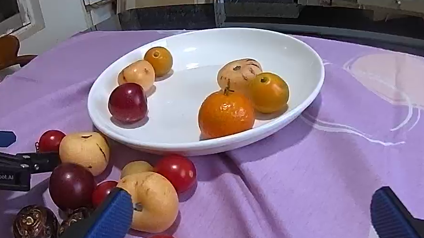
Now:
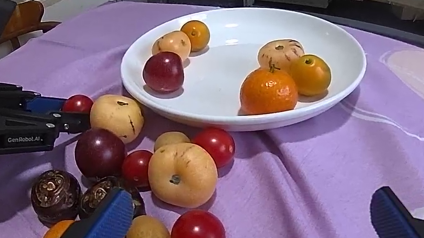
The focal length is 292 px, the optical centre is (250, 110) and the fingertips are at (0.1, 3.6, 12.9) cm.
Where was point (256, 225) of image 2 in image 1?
out of view
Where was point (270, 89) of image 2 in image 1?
[224, 112]
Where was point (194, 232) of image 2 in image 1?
out of view
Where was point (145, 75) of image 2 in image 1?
[110, 108]
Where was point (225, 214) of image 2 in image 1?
[190, 237]
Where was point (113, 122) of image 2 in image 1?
[82, 156]
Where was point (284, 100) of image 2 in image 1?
[240, 121]
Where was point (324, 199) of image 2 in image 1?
[284, 215]
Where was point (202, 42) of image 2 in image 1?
[166, 67]
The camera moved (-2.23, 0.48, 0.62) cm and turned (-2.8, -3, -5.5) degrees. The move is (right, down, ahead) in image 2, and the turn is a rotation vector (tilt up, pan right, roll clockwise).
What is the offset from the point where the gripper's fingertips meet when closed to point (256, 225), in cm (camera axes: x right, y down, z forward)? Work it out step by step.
In image 1: out of view, so can't triangulate
Estimated depth ~ 17.3 cm
Right of the camera ~ 0.4 cm
Down from the camera ~ 7.3 cm
From the fingertips = (right, down, depth) - fingertips = (0.4, 7.3, 17.3) - (0.1, 3.6, 12.9) = (0.3, 3.7, 4.4) cm
Between the fingers? no
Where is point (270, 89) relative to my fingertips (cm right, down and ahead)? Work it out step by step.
In image 1: (224, 112)
Lens distortion: small
Without the rotation = (224, 112) rotated by (2.8, 3, 5.5) degrees = (240, 96)
Shift in x = 240 - 270 = -30 px
Pixels from centre = 240 - 250 = -10 px
Depth = (focal length * move right - pixels from centre * move ahead) / shift = (292 * (-2.23) - (-10) * 0.62) / (-30) = (-651.16 - (-6.2)) / (-30) = -644.96 / (-30) = 21.5 cm
Right of the camera = (x - centre x) * depth / focal length = (270 - 250) * 21.5 / 292 = 1.5 cm
Down from the camera = (y - centre y) * depth / focal length = (89 - 110) * 21.5 / 292 = -1.5 cm
From the fingertips = (right, down, depth) - fingertips = (1.5, -1.5, 21.5) - (0.1, 3.6, 12.9) = (1.4, -5.1, 8.6) cm
Between the fingers? no
